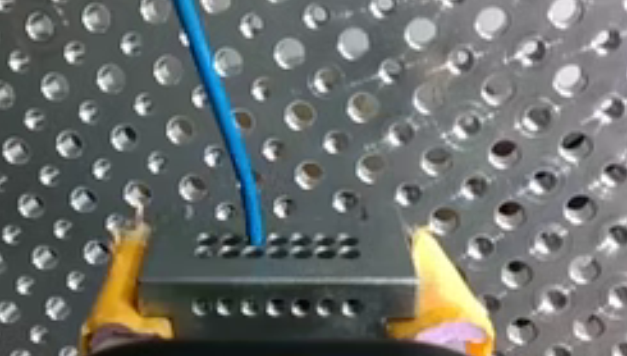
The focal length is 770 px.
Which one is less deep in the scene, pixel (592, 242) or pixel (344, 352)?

Pixel (344, 352) is in front.

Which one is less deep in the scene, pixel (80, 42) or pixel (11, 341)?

Pixel (80, 42) is in front.

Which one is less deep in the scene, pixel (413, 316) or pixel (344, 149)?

Pixel (413, 316) is in front.

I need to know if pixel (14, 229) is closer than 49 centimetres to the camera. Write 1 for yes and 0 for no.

1

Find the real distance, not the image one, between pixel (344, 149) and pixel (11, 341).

About 14.7 centimetres.

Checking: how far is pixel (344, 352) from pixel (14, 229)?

Estimated: 21.8 centimetres.

